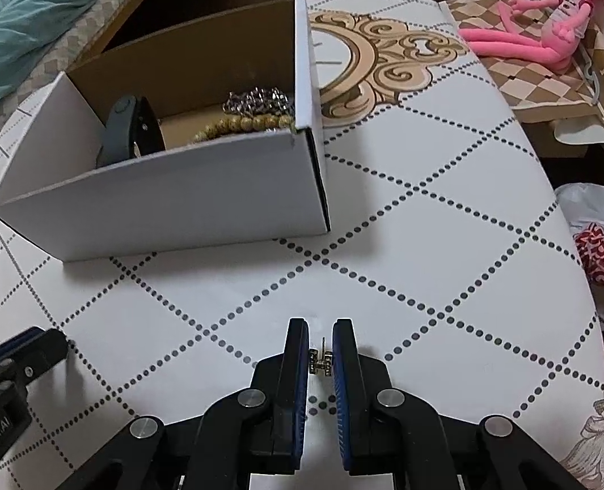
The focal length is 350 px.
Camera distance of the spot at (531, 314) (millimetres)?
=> I'd estimate 133 millimetres.
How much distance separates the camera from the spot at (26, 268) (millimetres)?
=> It's about 202 millimetres away.
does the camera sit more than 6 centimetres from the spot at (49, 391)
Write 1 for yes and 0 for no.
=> 1
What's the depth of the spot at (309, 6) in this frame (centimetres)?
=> Looks like 29.5 centimetres.
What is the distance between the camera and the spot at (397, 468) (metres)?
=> Around 0.063 metres.
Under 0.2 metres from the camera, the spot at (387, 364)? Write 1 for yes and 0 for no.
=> 1
